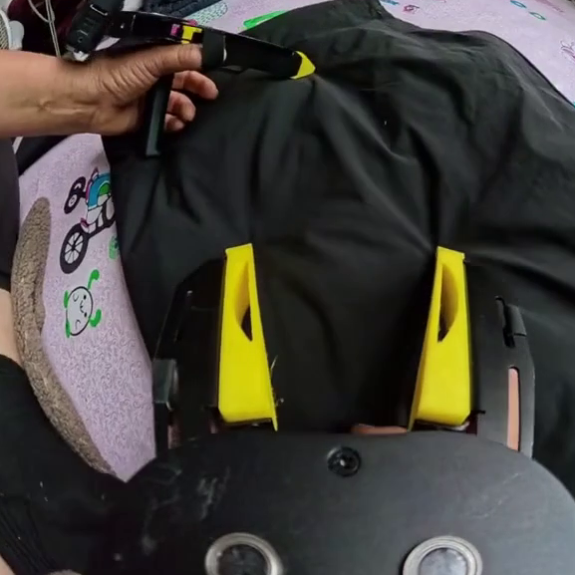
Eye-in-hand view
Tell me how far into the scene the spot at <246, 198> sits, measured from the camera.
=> 0.274 meters.
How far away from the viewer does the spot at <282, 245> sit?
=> 0.247 meters.
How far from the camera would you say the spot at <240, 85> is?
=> 0.312 meters.
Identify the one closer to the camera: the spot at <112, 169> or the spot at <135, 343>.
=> The spot at <135, 343>.
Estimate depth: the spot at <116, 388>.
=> 0.270 meters.
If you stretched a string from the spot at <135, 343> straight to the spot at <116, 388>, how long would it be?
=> 0.056 meters.
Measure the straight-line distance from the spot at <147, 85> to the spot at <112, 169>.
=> 0.155 meters.
